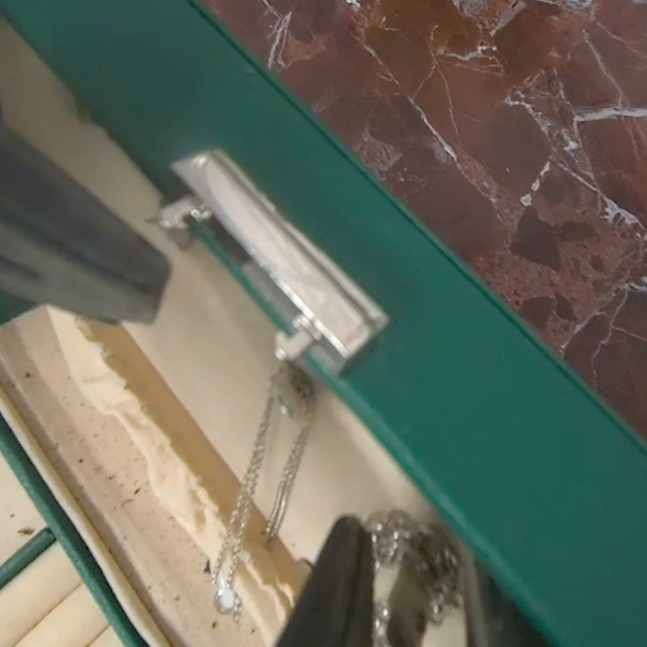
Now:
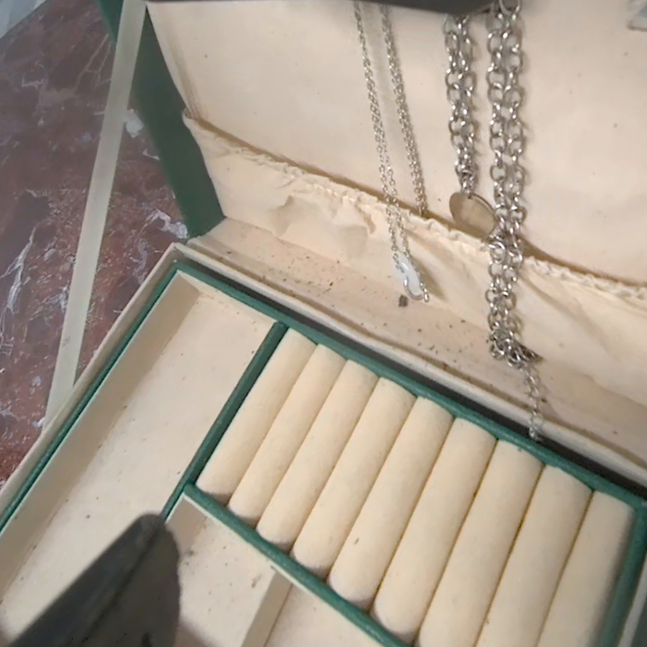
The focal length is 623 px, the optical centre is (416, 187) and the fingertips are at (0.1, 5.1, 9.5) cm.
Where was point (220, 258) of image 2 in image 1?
[8, 386]
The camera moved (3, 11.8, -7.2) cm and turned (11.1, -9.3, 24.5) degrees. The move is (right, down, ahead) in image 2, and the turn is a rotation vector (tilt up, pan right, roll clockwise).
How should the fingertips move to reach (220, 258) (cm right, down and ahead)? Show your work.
Same point in image 1: (8, 386)
Lens distortion: small
Corrected for the turn = (8, 386) rotated by (-11.1, 9.3, -24.5) degrees = (246, 645)
Shift in y = 645 - 258 = 387 px
Pixels from centre = 645 - 187 = 458 px
Depth = (focal length * move down - pixels from centre * move ahead) / shift = (623 * 11.8 - 458 * (-7.2)) / 387 = (7351.4 - (-3297.6)) / 387 = 10649 / 387 = 27.5 cm
Right of the camera ~ -8.6 cm
Down from the camera ~ 2.9 cm
Offset = (right, down, depth) - fingertips = (-8.6, 2.9, 27.5) - (0.1, 5.1, 9.5) = (-8.7, -2.2, 18.0) cm
Would closing now pinch that exact spot? no
